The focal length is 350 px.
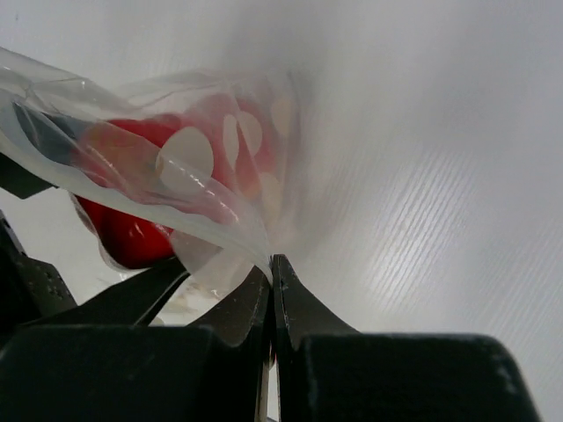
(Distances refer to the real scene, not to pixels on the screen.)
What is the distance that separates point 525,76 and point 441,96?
56 millimetres

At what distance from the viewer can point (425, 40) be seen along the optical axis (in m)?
0.245

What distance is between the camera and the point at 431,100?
25.3 cm

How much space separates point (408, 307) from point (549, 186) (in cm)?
13.9

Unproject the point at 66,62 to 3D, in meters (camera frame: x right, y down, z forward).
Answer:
(-0.192, -0.135, 0.305)

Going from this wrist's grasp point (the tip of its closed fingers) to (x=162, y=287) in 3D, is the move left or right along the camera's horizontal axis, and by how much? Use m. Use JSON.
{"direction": "left", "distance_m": 0.047}

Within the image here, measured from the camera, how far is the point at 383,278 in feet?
0.948

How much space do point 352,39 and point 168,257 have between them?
0.674ft

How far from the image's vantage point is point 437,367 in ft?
0.105

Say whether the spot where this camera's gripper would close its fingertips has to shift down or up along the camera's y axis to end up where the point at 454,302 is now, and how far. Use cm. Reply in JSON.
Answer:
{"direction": "down", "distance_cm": 5.3}

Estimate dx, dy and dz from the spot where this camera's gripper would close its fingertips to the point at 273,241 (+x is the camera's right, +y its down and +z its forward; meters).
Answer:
(-0.003, 0.004, 0.151)

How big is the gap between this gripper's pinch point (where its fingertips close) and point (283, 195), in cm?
14.5

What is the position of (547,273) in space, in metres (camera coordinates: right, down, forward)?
(0.205, 0.046, 0.262)

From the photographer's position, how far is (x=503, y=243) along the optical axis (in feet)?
0.864

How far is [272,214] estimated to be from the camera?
0.963ft

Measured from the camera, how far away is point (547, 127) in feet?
0.791

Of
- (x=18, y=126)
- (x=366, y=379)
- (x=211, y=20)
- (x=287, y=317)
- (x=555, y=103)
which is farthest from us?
(x=211, y=20)

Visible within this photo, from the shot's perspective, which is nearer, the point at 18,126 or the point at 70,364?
the point at 70,364

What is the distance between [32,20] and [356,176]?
0.316 meters

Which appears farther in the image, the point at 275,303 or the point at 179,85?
the point at 179,85

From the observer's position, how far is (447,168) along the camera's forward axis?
0.260m

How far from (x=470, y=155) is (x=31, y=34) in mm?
386

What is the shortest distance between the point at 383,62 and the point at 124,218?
21.1 cm

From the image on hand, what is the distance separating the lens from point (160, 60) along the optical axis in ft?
0.941

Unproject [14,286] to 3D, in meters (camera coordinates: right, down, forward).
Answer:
(-0.105, 0.028, 0.134)

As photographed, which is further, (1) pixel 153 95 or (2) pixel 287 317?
(1) pixel 153 95

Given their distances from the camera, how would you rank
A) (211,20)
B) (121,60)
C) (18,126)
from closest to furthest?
(18,126)
(211,20)
(121,60)
